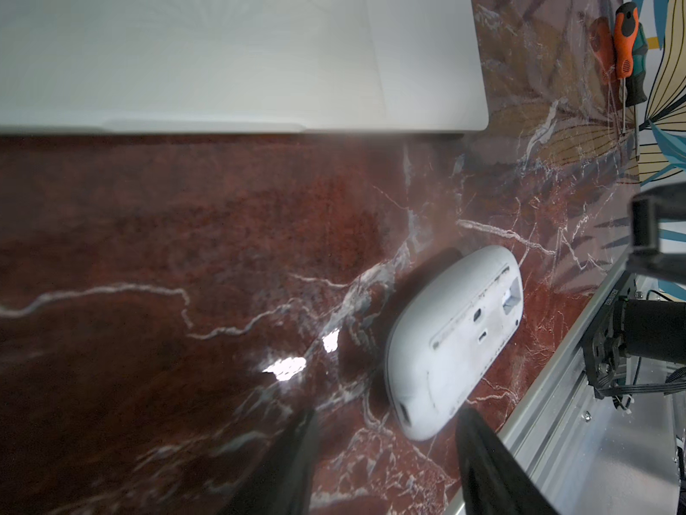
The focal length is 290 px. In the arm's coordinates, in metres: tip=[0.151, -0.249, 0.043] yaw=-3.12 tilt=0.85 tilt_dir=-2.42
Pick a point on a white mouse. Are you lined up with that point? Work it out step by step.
White mouse: pixel (453, 329)
Spot straight below the gripper: (334, 388)
Gap right in the image ~ 0.042 m
Gap up in the image ~ 0.021 m
Image right, in the arm's axes = (cos(yaw), sin(yaw)) = (cos(-3.12), sin(-3.12)) = (-1.000, -0.022)
Image up, in the arm's axes = (-sin(yaw), cos(yaw)) = (0.022, -1.000)
Move = gap right * image right + gap up * image up = 0.042 * (-1.000, -0.022) + 0.021 * (0.022, -1.000) = (-0.042, -0.022) m
Target = tip + move = (0.151, -0.249) + (-0.042, -0.022) = (0.109, -0.271) m
Length of the move = sqrt((-0.042)**2 + (-0.022)**2) = 0.047 m
Lined up (within 0.02 m)? 0.047 >= 0.02, so no
